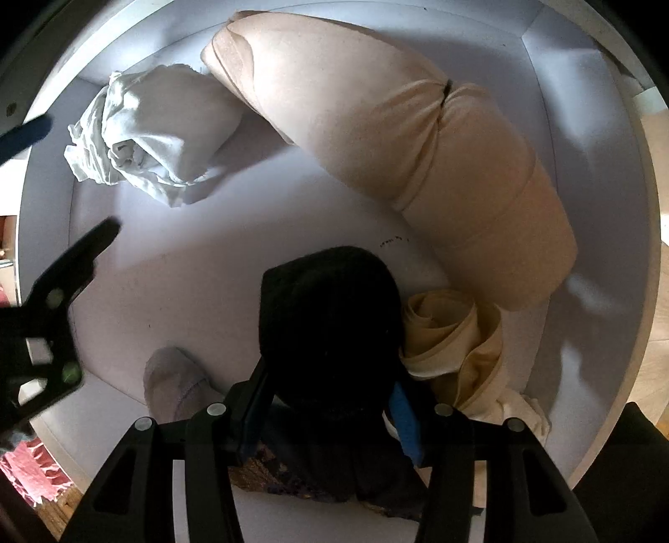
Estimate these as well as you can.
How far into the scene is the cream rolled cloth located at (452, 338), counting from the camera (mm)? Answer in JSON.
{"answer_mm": 98}
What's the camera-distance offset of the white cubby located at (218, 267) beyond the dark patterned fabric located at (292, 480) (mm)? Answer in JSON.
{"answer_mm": 39}
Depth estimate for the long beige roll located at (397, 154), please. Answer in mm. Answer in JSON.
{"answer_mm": 87}
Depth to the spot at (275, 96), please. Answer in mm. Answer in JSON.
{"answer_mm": 90}
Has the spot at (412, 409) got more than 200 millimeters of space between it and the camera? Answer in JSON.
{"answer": false}
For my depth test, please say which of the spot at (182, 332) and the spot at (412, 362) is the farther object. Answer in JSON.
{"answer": "spot at (182, 332)"}
